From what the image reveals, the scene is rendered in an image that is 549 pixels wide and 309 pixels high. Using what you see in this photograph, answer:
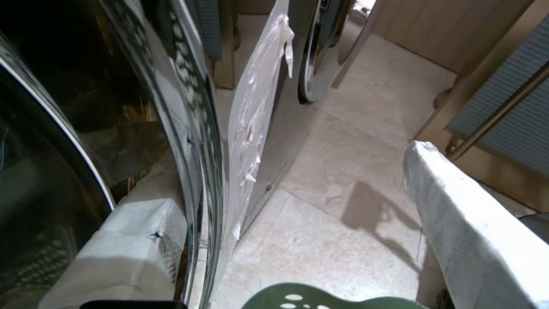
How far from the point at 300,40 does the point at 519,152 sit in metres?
0.892

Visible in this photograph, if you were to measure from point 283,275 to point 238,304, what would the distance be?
0.359 ft

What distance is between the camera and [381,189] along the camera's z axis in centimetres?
87.8

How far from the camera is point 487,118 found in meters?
0.785

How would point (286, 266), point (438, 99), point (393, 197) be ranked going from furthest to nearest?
point (438, 99), point (393, 197), point (286, 266)

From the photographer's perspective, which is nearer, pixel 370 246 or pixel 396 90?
pixel 370 246

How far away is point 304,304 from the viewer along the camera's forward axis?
37.9 cm

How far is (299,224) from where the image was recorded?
75.9 centimetres

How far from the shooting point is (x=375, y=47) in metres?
1.361

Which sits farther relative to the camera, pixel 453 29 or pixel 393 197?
pixel 453 29

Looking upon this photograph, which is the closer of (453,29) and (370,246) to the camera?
(370,246)

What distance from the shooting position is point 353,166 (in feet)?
2.983

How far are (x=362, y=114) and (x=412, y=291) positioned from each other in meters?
0.554

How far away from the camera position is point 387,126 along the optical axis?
1.053 meters

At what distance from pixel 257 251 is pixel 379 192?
378mm

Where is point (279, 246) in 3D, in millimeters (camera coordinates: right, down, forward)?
(9, 201, 713)

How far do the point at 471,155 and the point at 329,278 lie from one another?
23.51 inches

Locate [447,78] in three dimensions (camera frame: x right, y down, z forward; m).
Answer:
(0.682, -0.301, 1.291)

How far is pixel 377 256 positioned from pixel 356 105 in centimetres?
52.2

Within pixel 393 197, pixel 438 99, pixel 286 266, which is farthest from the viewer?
pixel 438 99

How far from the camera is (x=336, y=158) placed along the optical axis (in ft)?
3.013

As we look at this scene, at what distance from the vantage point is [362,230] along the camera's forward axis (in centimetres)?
78.3

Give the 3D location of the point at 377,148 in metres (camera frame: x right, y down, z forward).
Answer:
(0.305, -0.019, 0.978)
